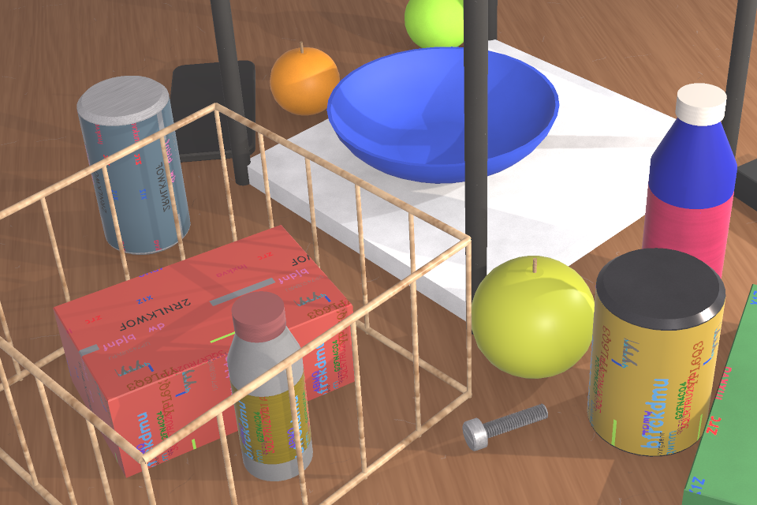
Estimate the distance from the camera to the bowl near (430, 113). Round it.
Approximately 107 centimeters
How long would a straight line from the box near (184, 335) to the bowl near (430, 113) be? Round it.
Approximately 36 centimeters
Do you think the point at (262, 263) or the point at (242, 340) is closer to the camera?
The point at (242, 340)
